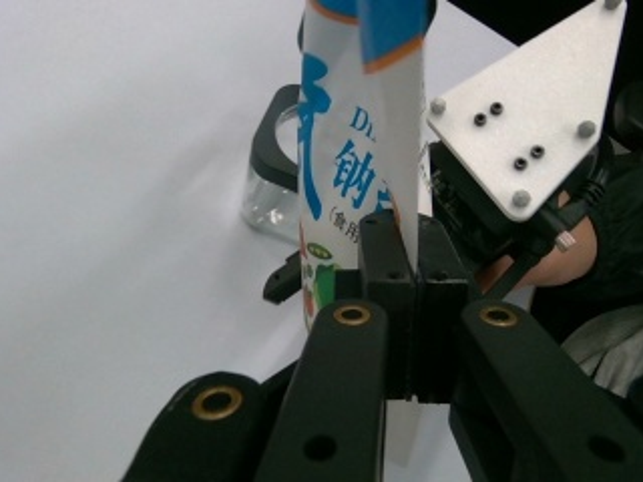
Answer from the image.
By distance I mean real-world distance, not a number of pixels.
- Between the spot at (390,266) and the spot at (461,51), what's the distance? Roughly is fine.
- About 48 cm
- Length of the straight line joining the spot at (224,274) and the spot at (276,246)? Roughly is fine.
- About 4 cm
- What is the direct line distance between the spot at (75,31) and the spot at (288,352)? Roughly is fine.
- About 31 cm
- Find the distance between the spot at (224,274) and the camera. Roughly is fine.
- About 30 cm
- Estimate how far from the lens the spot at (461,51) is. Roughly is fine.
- About 49 cm
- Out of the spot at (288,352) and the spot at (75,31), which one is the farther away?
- The spot at (75,31)
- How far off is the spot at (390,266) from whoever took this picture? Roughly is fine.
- About 9 cm
